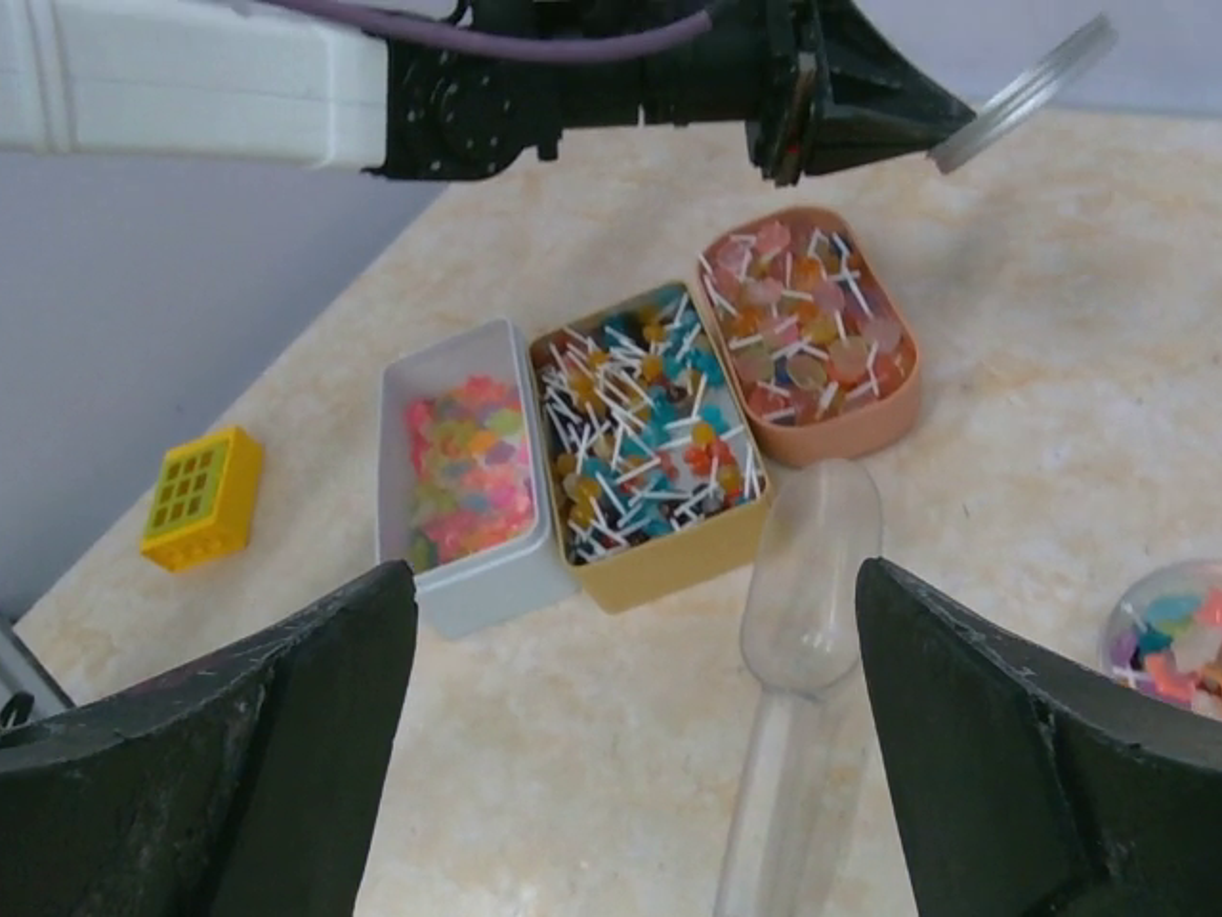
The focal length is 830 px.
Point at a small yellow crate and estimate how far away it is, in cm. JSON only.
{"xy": [201, 516], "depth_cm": 57.1}
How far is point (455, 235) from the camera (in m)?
0.750
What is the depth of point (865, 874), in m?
0.345
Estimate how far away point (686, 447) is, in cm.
50.2
